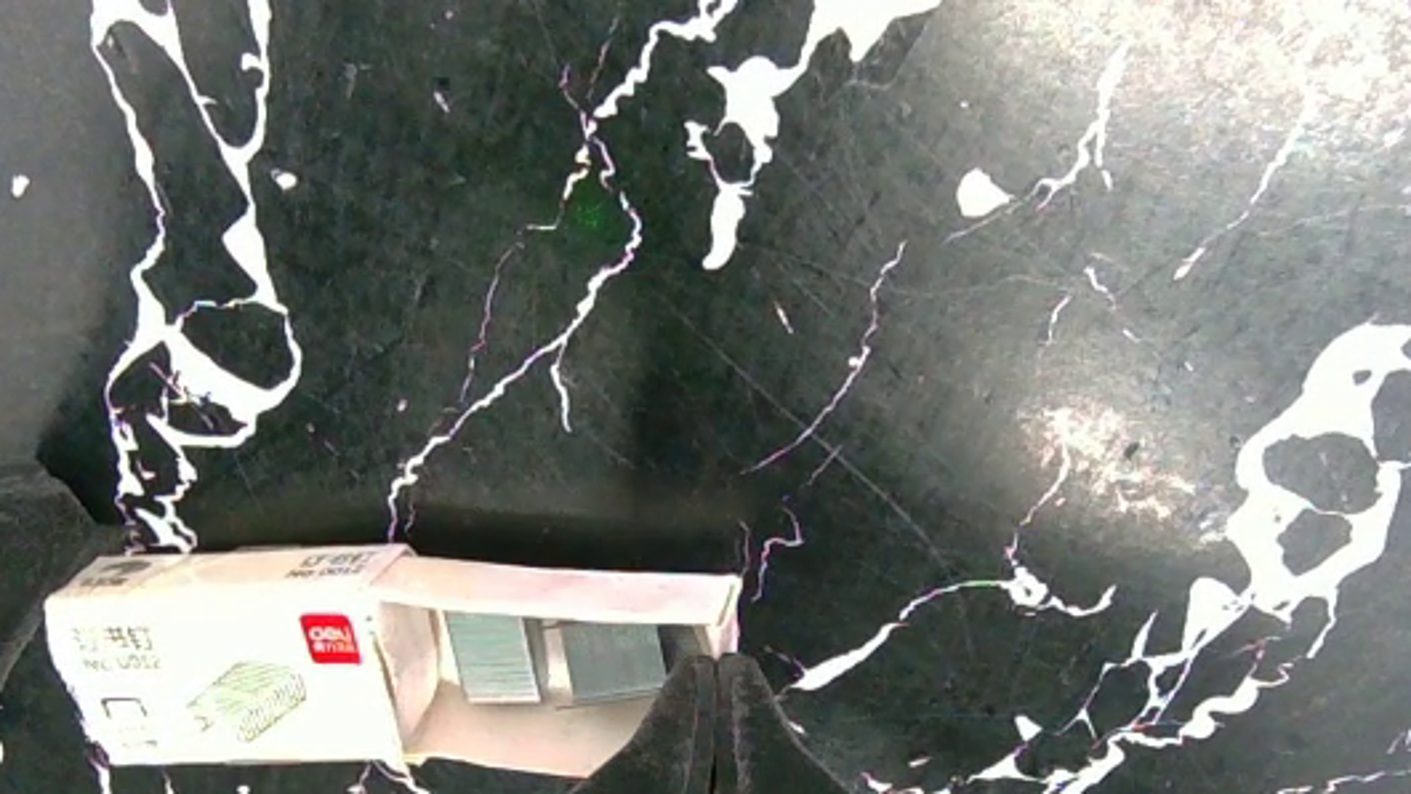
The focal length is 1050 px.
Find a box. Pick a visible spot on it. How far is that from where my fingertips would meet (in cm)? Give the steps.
Where the fingertips would meet: at (717, 685), depth ≈ 14.9 cm
Box: at (235, 656), depth ≈ 15.3 cm
Forward = object depth − fingertip depth = 15.3 − 14.9 = 0.4 cm
Right of the fingertips ≈ -7.1 cm
Down from the fingertips ≈ -0.3 cm
Straight-line distance = √(forward² + right² + down²) = √(0.4² + (-7.1)² + (-0.3)²) = 7.1 cm
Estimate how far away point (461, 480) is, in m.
0.158
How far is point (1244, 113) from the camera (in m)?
0.125
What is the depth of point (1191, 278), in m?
0.134
